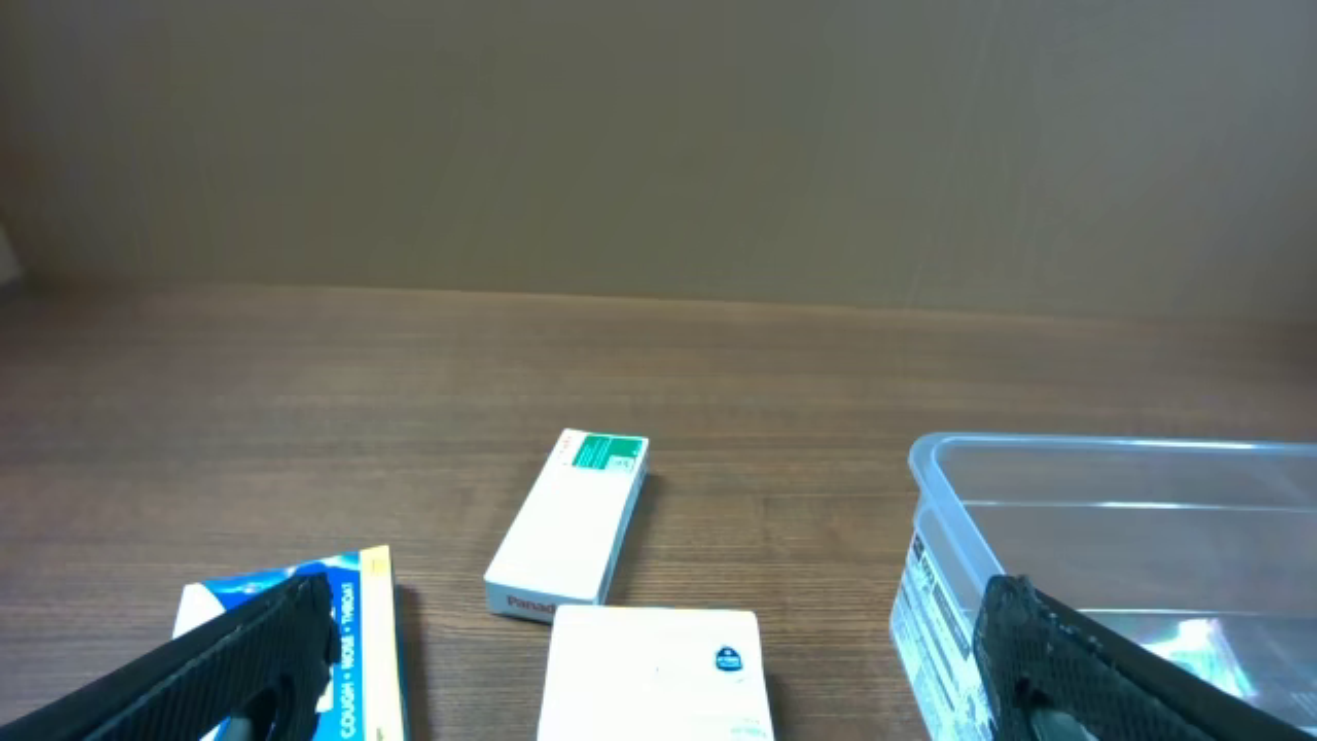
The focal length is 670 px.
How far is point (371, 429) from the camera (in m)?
0.422
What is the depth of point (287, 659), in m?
0.084
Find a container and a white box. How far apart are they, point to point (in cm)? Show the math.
Container: at (1155, 527), depth ≈ 29.7 cm
White box: at (556, 558), depth ≈ 30.0 cm
Offset in the image plane ≈ 27.0 cm
Depth offset = 30.0 - 29.7 = 0.3 cm
Distance = √(offset in the image plane² + depth offset²) = √(27.0² + 0.3²) = 27.0 cm
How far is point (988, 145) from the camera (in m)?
0.558
